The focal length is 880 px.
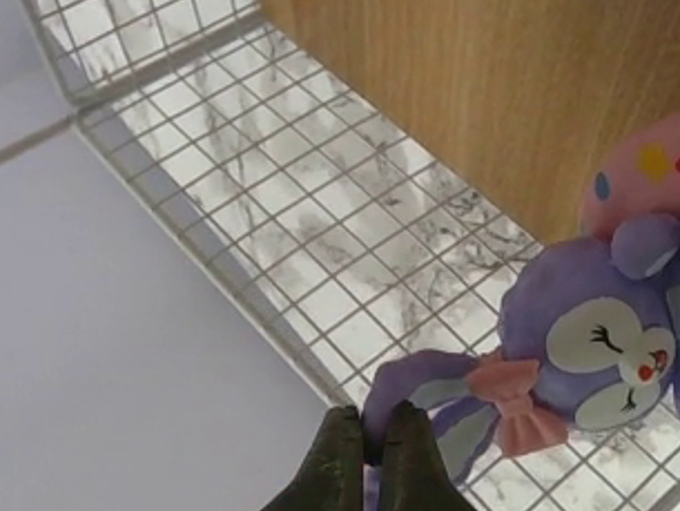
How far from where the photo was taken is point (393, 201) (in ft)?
1.047

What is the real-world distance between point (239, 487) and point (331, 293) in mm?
146

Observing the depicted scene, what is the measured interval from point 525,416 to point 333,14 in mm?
147

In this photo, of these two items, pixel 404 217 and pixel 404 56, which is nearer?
pixel 404 56

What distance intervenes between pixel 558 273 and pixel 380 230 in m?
0.200

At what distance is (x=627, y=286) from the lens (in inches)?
5.49

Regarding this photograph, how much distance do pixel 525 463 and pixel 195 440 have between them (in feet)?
0.737

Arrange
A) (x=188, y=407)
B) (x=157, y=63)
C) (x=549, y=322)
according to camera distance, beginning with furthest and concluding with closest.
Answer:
(x=188, y=407)
(x=157, y=63)
(x=549, y=322)

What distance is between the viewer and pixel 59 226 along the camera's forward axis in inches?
21.89

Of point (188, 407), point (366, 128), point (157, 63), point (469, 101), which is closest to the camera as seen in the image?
point (469, 101)

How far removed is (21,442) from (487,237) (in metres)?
0.333

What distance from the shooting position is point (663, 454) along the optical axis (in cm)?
26.3

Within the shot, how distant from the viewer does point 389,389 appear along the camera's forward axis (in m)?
0.144

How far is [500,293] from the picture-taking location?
29.1cm

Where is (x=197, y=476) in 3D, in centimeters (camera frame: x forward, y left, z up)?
(50.1, 8.1, -12.6)

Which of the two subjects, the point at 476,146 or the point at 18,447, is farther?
the point at 18,447

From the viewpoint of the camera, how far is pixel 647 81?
0.548 ft

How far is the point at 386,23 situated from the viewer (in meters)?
0.233

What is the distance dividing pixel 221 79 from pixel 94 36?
0.149 m

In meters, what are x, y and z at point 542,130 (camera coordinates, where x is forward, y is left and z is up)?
(0.203, -0.047, 0.029)

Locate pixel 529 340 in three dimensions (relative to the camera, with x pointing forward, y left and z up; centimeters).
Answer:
(14.4, -3.2, -1.4)

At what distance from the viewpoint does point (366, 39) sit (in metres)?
0.244

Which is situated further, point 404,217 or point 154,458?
point 154,458
